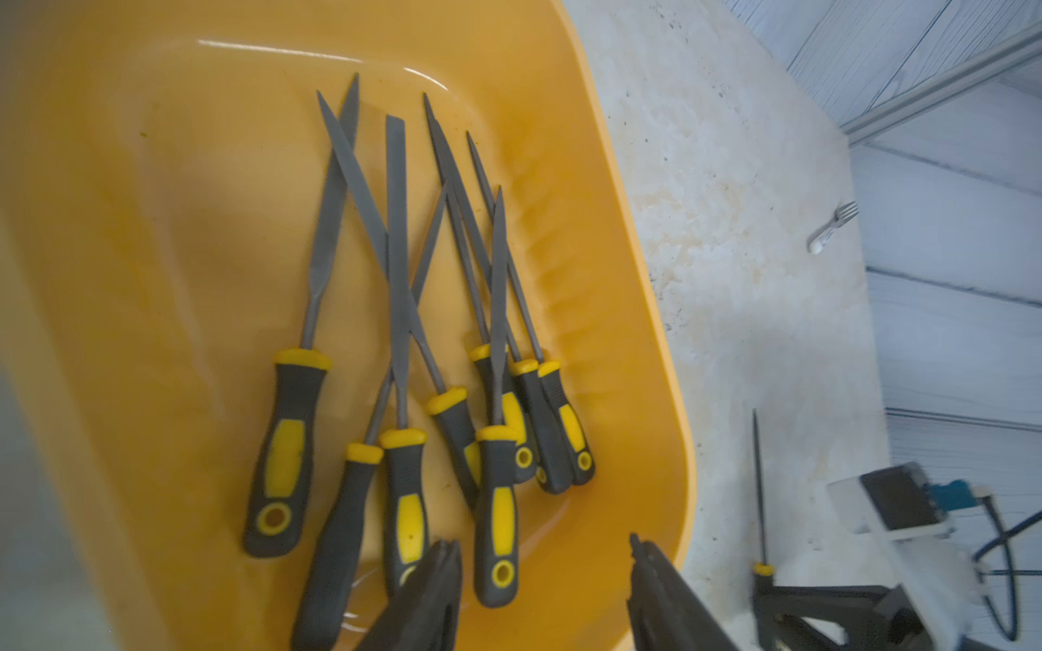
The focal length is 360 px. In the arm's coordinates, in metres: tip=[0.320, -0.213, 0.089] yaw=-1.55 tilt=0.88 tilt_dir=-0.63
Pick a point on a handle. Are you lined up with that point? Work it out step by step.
Handle: pixel (280, 486)
Spot straight below the gripper: (429, 496)
Error right in the image ≈ -0.054 m
Error up in the image ≈ 0.011 m
Image right, in the arm's axes = (cos(yaw), sin(yaw)) = (cos(-1.55), sin(-1.55)) = (0.021, -1.000)
Image up, in the arm's axes = (-sin(yaw), cos(yaw)) = (1.000, 0.021)
Move = error right × image right + error up × image up = -0.054 × (0.021, -1.000) + 0.011 × (1.000, 0.021) = (0.010, 0.054) m
Target = tip + move = (0.320, -0.213) + (0.010, 0.054) = (0.330, -0.159) m
Length of the move = √(0.010² + 0.054²) = 0.055 m
Lined up (within 0.02 m)? 0.055 ≥ 0.02, so no
